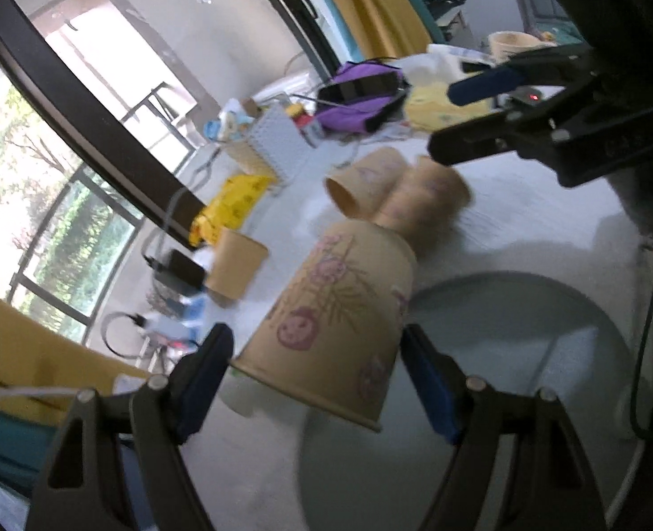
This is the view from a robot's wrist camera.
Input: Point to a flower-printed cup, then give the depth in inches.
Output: (335, 323), 3.6 inches
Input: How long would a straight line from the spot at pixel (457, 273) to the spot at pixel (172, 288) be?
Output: Approximately 14.0 inches
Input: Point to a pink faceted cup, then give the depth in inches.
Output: Can't see any pink faceted cup
